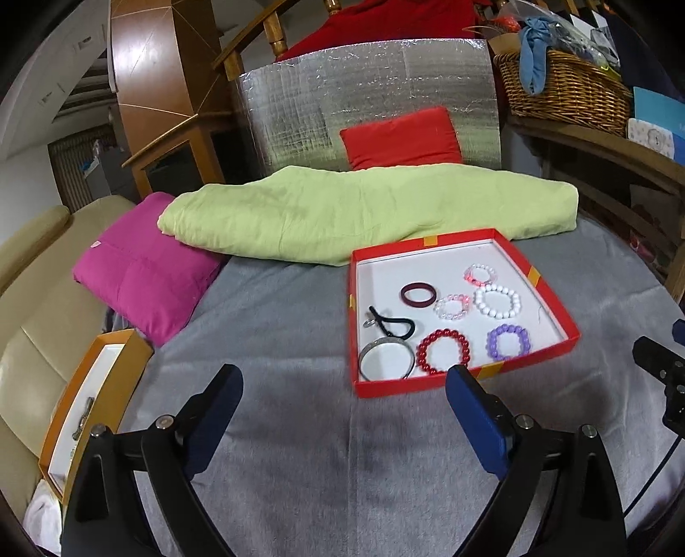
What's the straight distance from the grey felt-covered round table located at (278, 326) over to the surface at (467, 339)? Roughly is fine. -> around 0.26 m
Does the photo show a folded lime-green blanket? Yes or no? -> yes
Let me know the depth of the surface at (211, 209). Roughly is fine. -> around 0.45 m
